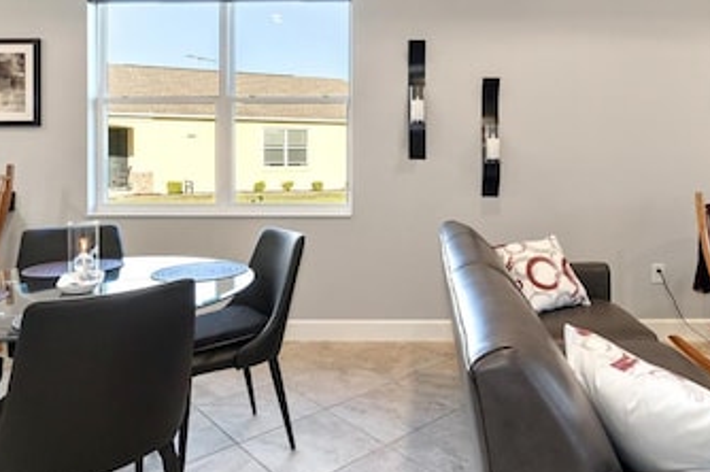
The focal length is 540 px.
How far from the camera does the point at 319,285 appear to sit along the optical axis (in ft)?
11.6

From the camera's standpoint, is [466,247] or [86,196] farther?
[86,196]

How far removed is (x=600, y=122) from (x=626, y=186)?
0.43 m

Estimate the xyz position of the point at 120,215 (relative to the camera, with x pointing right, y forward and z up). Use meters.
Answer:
(-1.45, 3.63, 0.16)

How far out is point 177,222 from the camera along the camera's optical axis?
3597mm

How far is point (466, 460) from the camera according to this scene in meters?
2.18

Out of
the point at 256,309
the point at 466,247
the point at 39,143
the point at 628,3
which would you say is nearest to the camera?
the point at 466,247

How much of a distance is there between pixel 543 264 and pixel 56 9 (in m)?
3.32

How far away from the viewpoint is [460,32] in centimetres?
318

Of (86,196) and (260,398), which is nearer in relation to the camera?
(260,398)

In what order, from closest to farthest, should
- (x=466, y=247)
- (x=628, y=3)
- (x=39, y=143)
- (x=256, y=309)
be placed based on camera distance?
(x=466, y=247), (x=256, y=309), (x=628, y=3), (x=39, y=143)

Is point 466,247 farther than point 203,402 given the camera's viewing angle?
No

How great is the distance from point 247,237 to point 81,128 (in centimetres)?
124

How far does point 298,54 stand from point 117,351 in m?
2.49

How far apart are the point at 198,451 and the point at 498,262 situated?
4.64 feet

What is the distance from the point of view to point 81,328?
1.40 metres

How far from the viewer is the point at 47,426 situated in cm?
148

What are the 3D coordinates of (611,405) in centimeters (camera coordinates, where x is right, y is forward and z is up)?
(55, 114, -35)

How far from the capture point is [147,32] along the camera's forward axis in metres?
3.56

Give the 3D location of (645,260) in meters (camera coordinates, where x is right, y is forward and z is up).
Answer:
(1.85, 3.26, -0.15)

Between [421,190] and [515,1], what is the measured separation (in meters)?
1.33

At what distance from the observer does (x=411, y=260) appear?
11.3ft

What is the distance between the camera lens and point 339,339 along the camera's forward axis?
3.56 m
